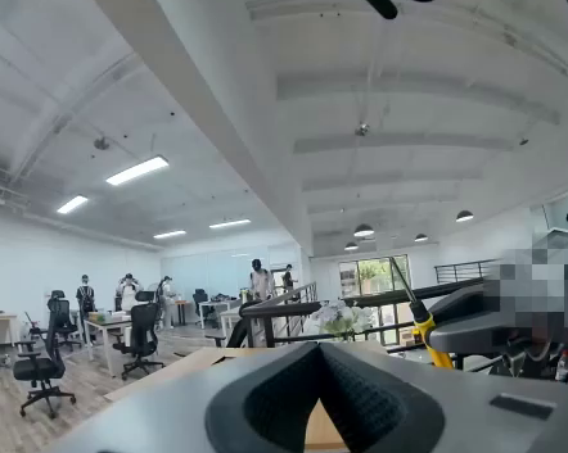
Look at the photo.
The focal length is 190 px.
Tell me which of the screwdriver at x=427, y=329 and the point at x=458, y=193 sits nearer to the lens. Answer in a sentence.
Between the screwdriver at x=427, y=329 and the point at x=458, y=193, the one that comes first in depth is the screwdriver at x=427, y=329.
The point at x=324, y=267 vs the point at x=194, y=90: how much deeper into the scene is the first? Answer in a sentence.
Along the depth axis, the point at x=324, y=267 lies beyond the point at x=194, y=90 by 5.32 meters.
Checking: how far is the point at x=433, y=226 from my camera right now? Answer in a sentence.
In this image, the depth of the point at x=433, y=226 is roughly 5.79 meters.
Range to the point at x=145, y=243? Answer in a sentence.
In camera coordinates, the point at x=145, y=243 has a depth of 5.90 meters.
